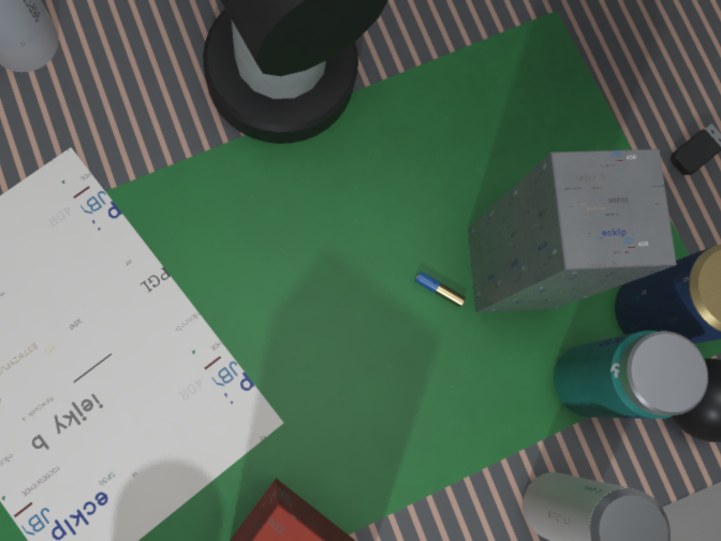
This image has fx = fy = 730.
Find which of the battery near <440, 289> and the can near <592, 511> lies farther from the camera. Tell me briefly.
The battery is further away.
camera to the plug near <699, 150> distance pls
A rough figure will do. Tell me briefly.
Roughly 67 cm.
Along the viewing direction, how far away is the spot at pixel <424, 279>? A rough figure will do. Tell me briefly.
It's roughly 62 cm from the lens.
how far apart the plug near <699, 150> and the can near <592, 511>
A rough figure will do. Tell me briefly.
It comes to 36 cm.
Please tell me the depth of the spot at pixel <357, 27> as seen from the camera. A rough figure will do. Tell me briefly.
50 cm, roughly.
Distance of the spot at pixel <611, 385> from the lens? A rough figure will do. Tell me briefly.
It's roughly 52 cm from the lens.
